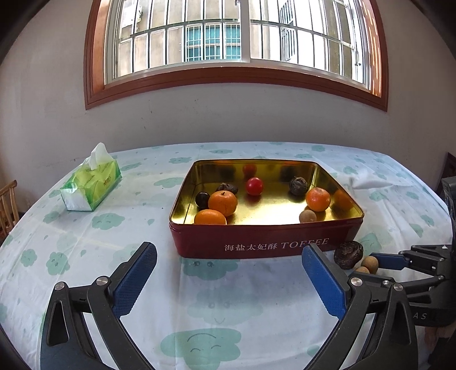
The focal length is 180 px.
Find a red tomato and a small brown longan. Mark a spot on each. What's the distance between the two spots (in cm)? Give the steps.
Red tomato: pixel (254, 185), depth ≈ 28.7 cm
Small brown longan: pixel (369, 262), depth ≈ 14.1 cm
Difference across the image ≈ 15.2 cm
Depth difference = 28.7 − 14.1 = 14.6 cm
Total distance = √(difference across the image² + depth difference²) = √(15.2² + 14.6²) = 21.1 cm
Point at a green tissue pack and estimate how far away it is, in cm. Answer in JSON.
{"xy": [97, 176], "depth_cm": 27.5}
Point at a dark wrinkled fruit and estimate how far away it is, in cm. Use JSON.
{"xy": [349, 253], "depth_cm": 15.5}
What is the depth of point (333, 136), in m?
0.671
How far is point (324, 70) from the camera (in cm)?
60.8
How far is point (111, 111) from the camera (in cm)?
58.8
